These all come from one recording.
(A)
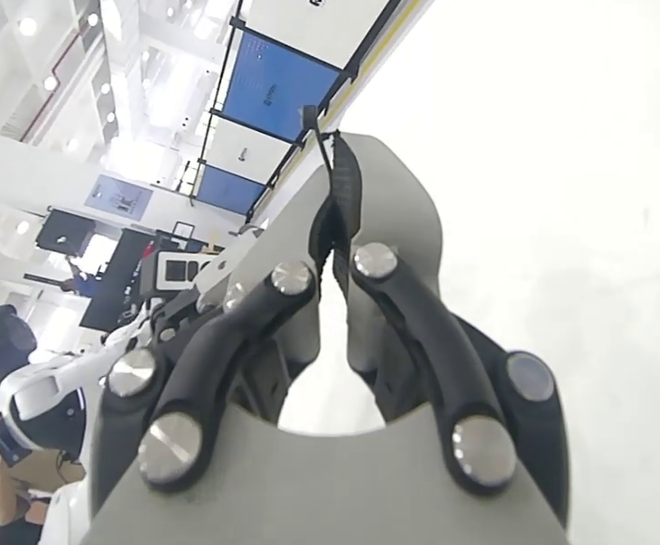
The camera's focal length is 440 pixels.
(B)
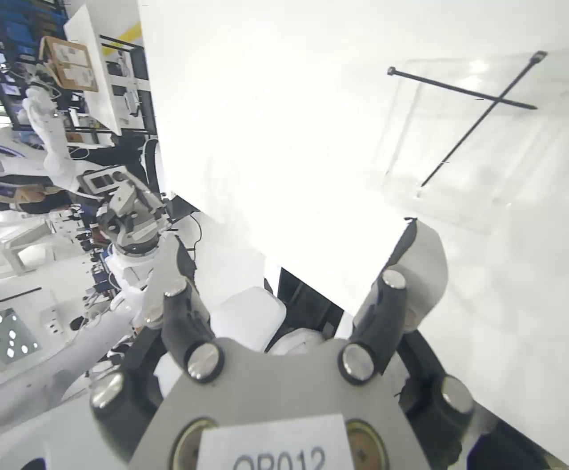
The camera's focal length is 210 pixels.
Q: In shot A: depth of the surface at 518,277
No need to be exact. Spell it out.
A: Ten inches
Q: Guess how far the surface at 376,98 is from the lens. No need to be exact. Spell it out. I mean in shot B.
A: Eight inches
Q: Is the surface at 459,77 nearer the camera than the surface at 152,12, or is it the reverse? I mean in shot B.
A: The surface at 459,77
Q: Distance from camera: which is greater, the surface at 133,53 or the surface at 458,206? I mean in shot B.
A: The surface at 133,53
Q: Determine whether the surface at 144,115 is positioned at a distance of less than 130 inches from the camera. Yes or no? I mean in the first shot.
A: No
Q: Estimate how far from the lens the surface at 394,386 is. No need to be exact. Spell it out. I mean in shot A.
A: Four inches
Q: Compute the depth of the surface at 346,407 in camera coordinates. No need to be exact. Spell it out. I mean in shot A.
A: Seventeen inches
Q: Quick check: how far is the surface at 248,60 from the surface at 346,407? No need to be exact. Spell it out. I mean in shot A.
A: One hundred thirty-five inches
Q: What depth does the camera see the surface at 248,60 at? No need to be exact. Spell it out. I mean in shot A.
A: One hundred twenty-five inches
